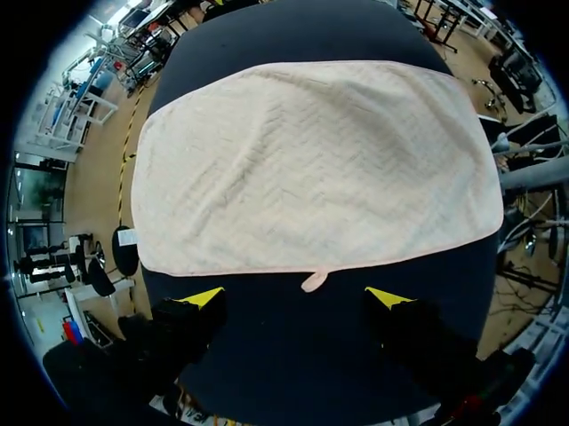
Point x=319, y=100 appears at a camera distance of 0.218 metres.
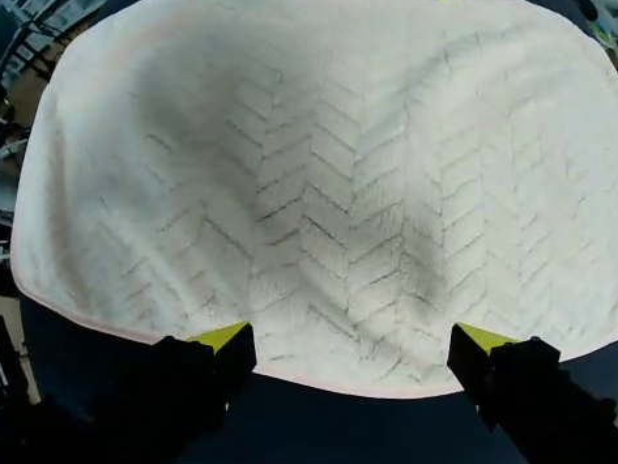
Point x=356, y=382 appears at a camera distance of 0.122 metres.
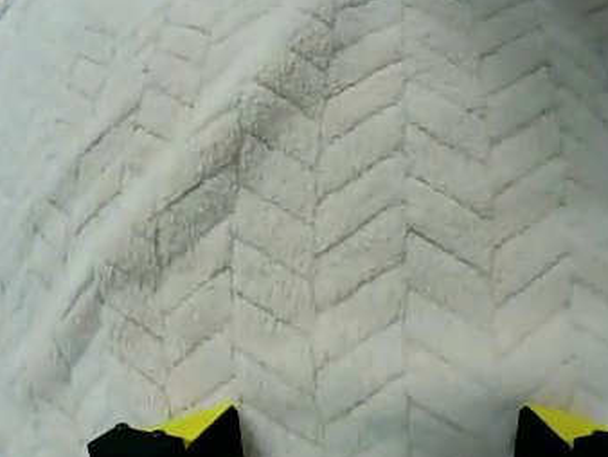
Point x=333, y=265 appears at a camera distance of 0.104 metres.
